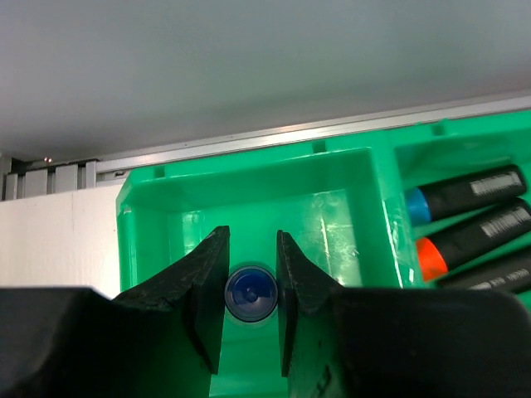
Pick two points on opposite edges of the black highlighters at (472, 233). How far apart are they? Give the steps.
Real span ≈ 2.4 cm
Opposite edges: (467, 221), (481, 254)
Span in the image = sqrt((481 - 467)^2 + (254 - 221)^2) = 36 px
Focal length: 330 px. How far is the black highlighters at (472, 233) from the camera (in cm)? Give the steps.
Distance from the camera = focal length * real span / span in the image = 330 * 2.4 / 36 = 22.0 cm
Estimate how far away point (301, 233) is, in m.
0.237
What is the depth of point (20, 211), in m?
0.271
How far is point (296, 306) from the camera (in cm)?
6.4
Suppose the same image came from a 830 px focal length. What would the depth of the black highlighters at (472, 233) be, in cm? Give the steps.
Distance from the camera = focal length * real span / span in the image = 830 * 2.4 / 36 = 55.3 cm
